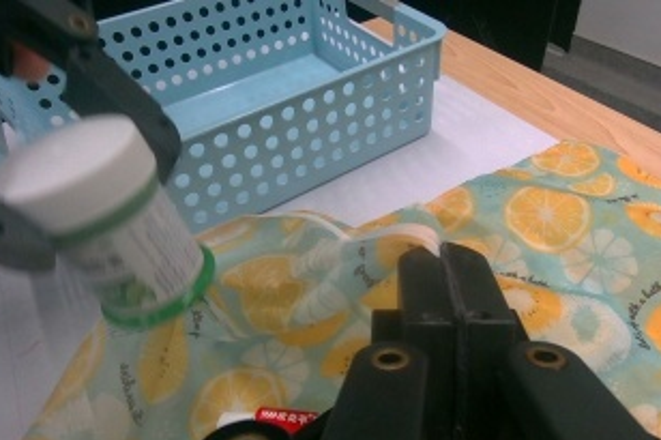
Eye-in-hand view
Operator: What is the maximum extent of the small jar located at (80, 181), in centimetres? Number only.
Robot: 6.3
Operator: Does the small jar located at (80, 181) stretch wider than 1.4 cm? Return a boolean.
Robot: True
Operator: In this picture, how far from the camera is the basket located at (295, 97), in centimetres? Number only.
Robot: 28.5
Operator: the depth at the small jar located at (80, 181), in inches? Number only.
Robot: 4.6
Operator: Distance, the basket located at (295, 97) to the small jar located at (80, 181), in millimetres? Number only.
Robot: 187
